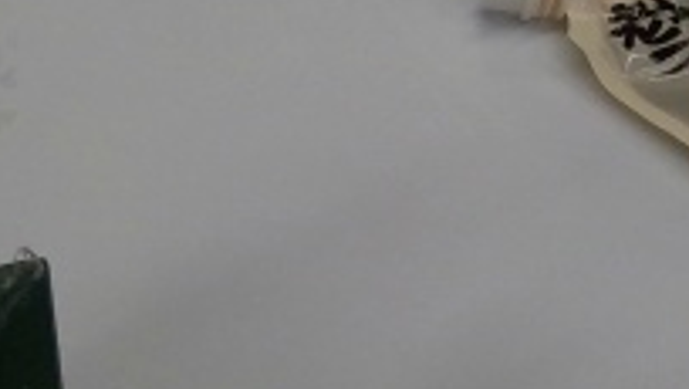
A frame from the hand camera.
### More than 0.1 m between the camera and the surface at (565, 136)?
Yes.

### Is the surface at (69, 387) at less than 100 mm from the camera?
No.

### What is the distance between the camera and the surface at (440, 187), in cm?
Close to 20.7 cm.

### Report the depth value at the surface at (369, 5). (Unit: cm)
Roughly 26.8 cm from the viewpoint.

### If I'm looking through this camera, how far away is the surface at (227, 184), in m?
About 0.215 m.

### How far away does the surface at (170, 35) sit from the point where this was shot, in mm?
It's about 268 mm away.

